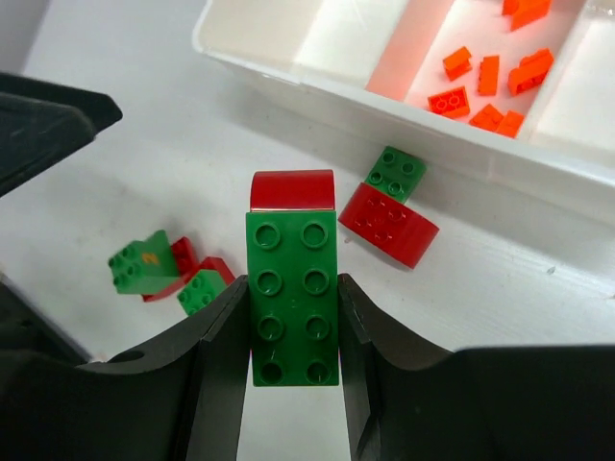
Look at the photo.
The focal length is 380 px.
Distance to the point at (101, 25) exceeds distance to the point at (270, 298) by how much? Depth-wise, the point at (101, 25) exceeds the point at (270, 298) by 31.7 cm.
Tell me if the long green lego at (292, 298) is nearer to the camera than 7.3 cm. no
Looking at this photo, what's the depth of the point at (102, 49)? The point at (102, 49) lies at roughly 44.0 cm from the camera.
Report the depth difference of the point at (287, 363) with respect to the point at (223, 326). Behind the point at (223, 326), at a greater camera distance, sits the point at (287, 363), by 3.7 cm.
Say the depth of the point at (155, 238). The point at (155, 238) sits 31.6 cm from the camera.
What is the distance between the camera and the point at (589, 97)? Relative to the camera, the point at (589, 97) sits at a depth of 22.4 cm.
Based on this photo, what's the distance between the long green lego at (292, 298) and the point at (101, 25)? distance from the long green lego at (292, 298) to the point at (101, 25) is roughly 48.3 cm
